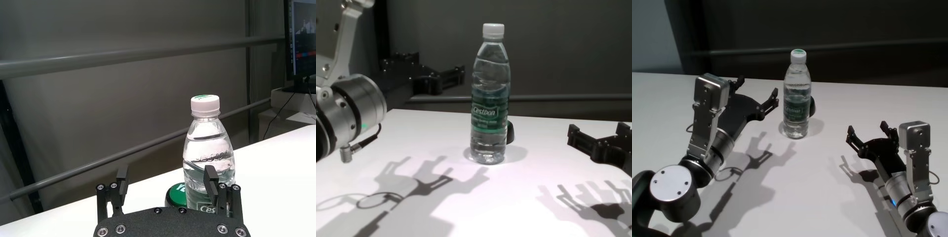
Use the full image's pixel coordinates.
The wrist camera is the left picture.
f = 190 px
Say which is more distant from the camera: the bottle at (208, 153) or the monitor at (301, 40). The monitor is farther.
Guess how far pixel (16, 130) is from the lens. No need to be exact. Pixel (16, 130) sits about 27 inches away.
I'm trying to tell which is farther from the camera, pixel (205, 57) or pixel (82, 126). I think pixel (205, 57).
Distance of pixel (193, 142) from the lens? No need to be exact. I'd estimate 8 inches.
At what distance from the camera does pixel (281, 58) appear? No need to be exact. Estimated at 43 inches.
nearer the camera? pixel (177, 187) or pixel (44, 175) Pixel (177, 187) is closest.
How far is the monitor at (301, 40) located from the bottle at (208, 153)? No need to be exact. It's about 38 inches.
